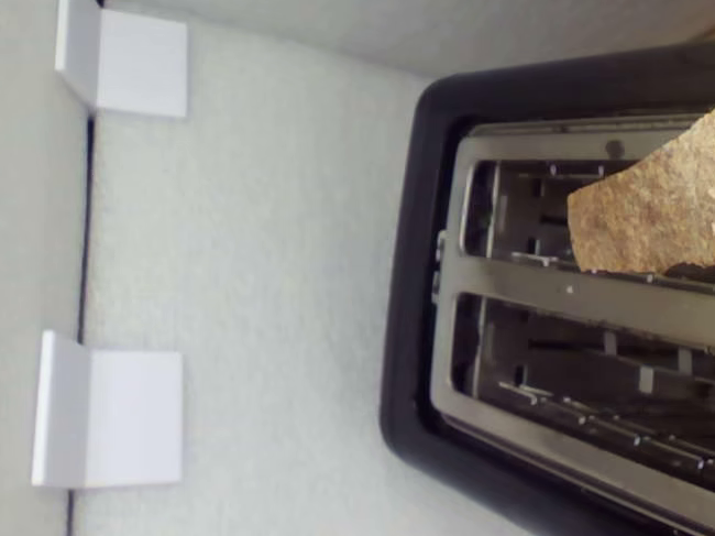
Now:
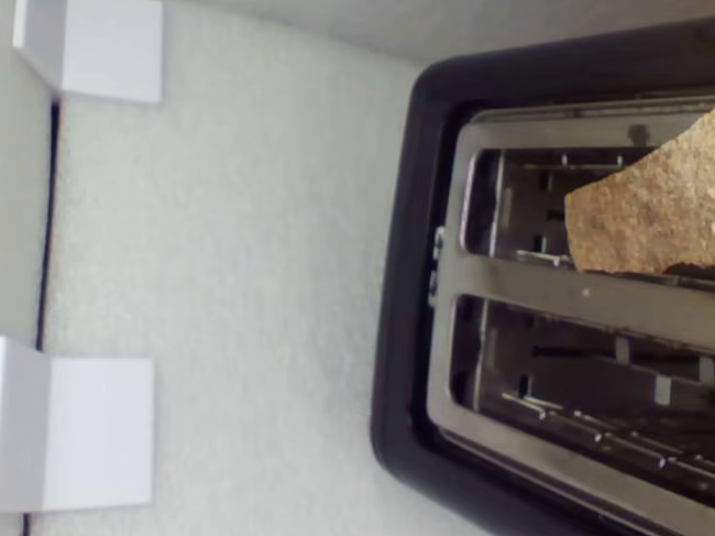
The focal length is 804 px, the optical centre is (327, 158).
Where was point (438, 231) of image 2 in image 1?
[440, 234]
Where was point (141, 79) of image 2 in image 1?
[168, 96]
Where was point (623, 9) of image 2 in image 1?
[615, 26]
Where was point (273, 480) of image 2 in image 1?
[292, 462]
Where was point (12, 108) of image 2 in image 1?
[55, 125]
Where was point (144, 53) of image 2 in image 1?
[171, 72]
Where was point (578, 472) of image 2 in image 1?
[562, 449]
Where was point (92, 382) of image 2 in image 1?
[129, 372]
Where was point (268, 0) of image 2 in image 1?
[285, 21]
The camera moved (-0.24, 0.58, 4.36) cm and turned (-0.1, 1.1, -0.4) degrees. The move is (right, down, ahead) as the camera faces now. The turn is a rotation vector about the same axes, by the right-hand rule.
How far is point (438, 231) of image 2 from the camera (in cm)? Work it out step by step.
In image 1: (440, 234)
Lens distortion: small
With the camera's turn undone = (440, 234) rotated by (0.1, -1.1, 0.4) degrees = (424, 233)
Disparity in x = 424 - 438 = -14 px
Pixels from centre = 424 - 327 = 97 px
Depth = (focal length * move right - pixels from centre * move ahead) / disparity = (804 * (-0.24) - 97 * 4.36) / (-14) = (-192.96 - 422.92) / (-14) = -615.88 / (-14) = 44.0 cm
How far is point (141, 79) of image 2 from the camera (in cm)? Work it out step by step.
In image 1: (168, 96)
Lens distortion: small
With the camera's turn undone = (168, 96) rotated by (0.1, -1.1, 0.4) degrees = (152, 93)
Disparity in y = 93 - 79 = 14 px
Pixels from centre = 93 - 158 = -65 px
Depth = (focal length * move down - pixels from centre * move ahead) / disparity = (804 * 0.58 - (-65) * 4.36) / 14 = (466.32 - (-283.4)) / 14 = 749.72 / 14 = 53.6 cm
